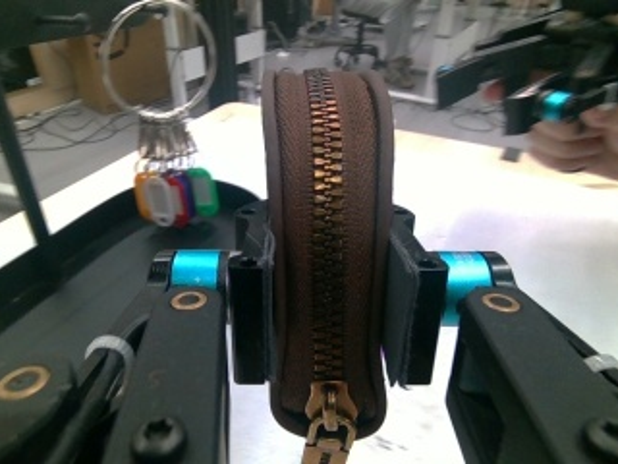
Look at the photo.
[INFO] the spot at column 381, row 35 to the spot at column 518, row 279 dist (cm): 340.2
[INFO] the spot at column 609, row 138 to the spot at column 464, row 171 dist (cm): 19.0
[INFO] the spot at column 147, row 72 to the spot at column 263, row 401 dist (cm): 259.7
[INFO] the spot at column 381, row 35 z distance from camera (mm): 3327
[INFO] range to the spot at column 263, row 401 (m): 0.242
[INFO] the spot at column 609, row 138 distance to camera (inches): 12.1
